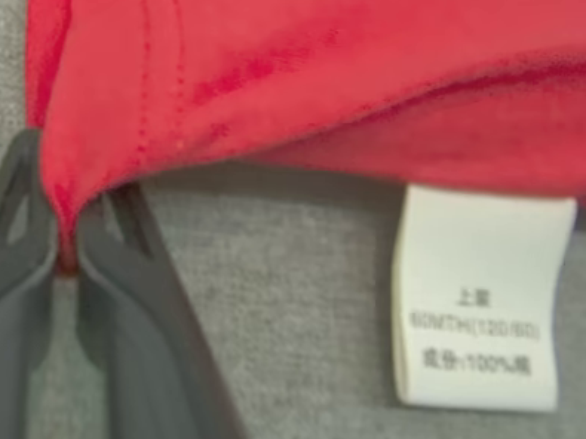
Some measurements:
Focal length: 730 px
**Question:** please estimate depth for the white care label near (476, 298)
Answer in a sentence.
**Answer:** The depth is 12.2 centimetres.

**Question:** Is the spot at pixel (306, 2) less than 7 centimetres away from where the picture was taken? Return a boolean.
**Answer:** false

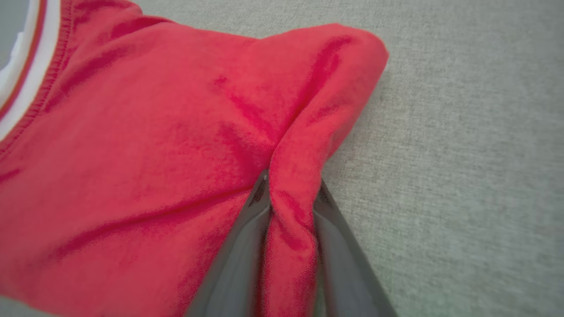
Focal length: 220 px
**Question:** please estimate depth for the spot at pixel (79, 38)
Answer in a sentence.
**Answer:** The depth is 13.4 centimetres.

**Question:** Is the spot at pixel (370, 152) less than 5.7 centimetres away from where the picture was taken? Return a boolean.
**Answer:** false

